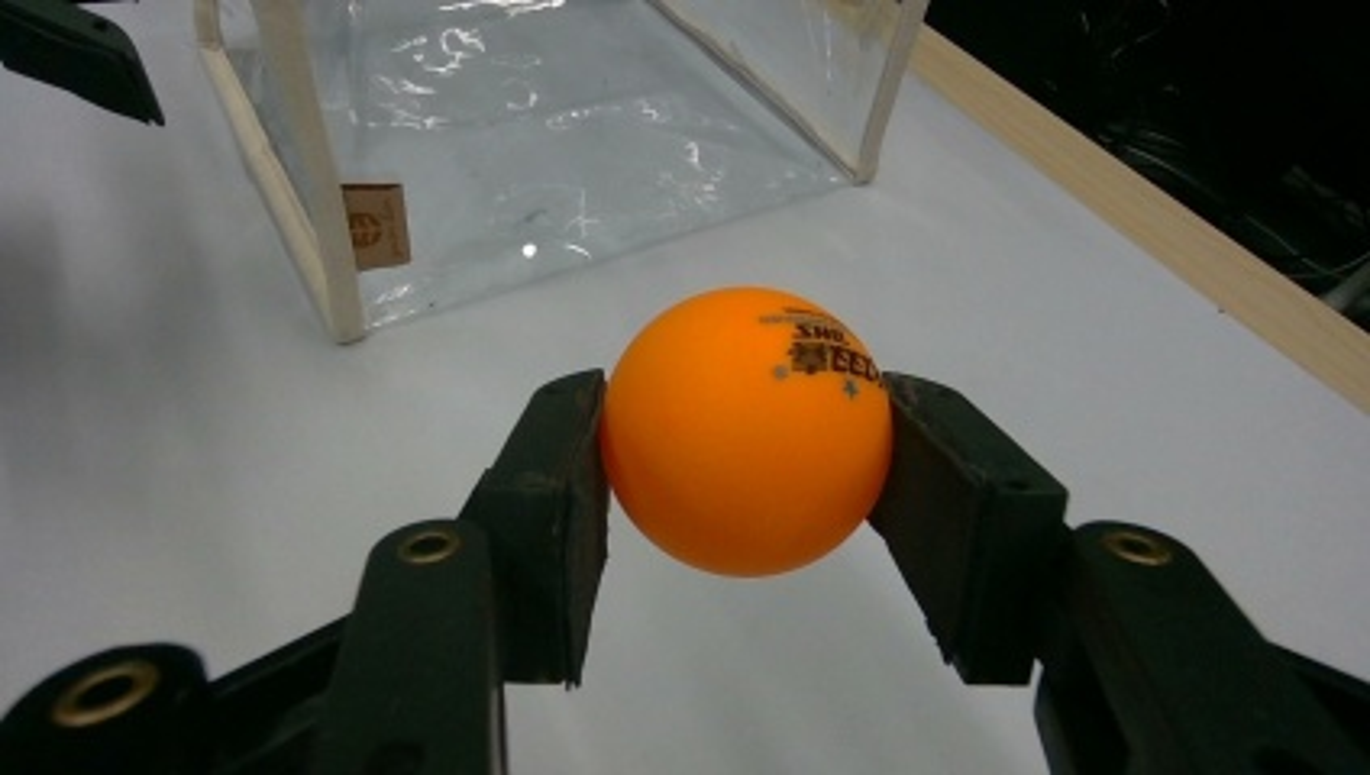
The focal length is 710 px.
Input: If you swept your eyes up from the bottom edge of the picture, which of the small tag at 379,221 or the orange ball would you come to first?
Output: the orange ball
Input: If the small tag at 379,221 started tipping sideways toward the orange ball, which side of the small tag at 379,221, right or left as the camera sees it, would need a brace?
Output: right
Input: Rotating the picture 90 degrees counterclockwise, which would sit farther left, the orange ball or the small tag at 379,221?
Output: the small tag
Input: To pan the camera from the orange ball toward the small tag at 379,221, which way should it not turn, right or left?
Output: right
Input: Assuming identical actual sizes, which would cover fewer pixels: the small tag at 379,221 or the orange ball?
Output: the small tag
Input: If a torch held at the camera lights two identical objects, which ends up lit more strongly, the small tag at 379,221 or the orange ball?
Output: the orange ball
